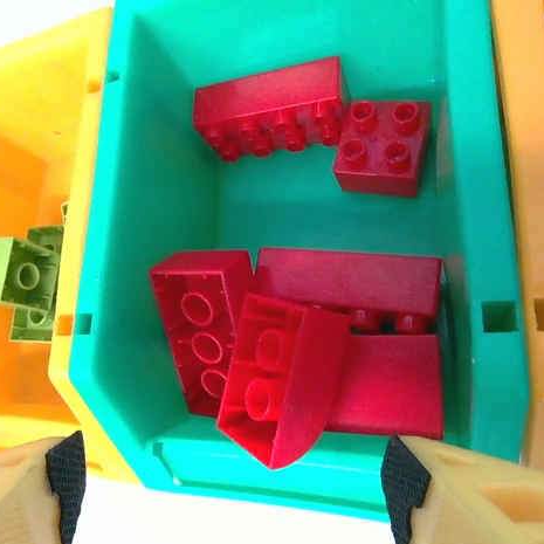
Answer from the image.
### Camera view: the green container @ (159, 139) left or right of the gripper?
left

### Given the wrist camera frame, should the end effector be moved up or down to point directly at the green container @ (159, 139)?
up

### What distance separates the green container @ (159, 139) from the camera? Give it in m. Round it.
0.18 metres

